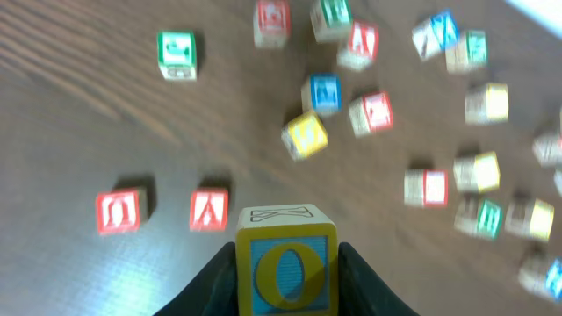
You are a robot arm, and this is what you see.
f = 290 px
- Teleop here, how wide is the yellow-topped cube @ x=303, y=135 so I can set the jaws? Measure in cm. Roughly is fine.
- approximately 4 centimeters
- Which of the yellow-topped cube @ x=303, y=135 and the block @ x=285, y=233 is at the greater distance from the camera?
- the yellow-topped cube
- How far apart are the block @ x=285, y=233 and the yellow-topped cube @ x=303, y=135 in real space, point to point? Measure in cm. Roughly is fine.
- approximately 19 centimeters
